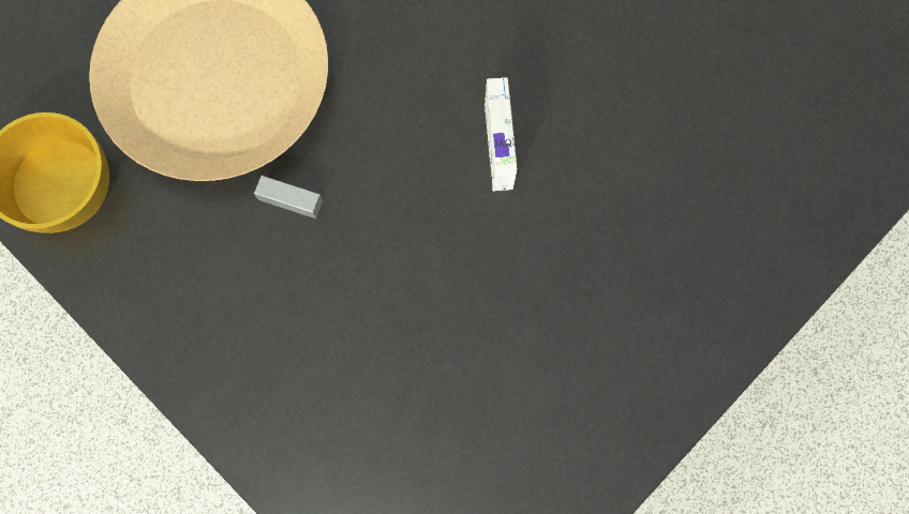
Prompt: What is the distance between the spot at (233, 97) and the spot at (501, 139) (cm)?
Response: 30.3

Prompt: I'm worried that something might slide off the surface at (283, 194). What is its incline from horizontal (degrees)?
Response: 0

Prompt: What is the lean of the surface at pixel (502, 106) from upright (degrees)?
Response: 90

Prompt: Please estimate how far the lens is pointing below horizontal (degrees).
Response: 77

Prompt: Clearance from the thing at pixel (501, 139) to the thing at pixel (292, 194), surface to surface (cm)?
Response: 18.0

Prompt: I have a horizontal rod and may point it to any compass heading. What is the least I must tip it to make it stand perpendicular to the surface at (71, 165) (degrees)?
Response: 90

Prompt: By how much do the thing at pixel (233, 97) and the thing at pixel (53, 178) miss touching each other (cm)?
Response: 1.3

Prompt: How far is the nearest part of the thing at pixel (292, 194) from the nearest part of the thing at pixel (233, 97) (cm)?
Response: 0.9

